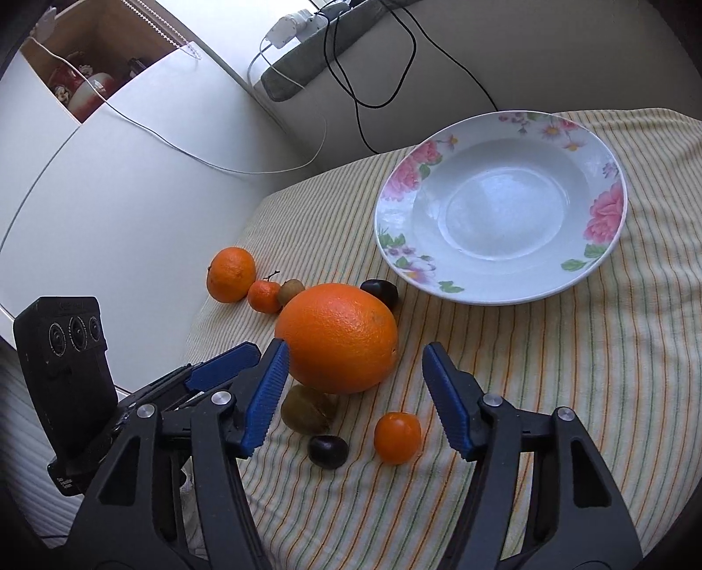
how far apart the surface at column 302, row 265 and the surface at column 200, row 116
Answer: Around 0.398 m.
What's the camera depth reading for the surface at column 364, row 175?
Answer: I'd estimate 0.302 m.
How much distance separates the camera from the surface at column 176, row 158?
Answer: Maybe 0.369 m.
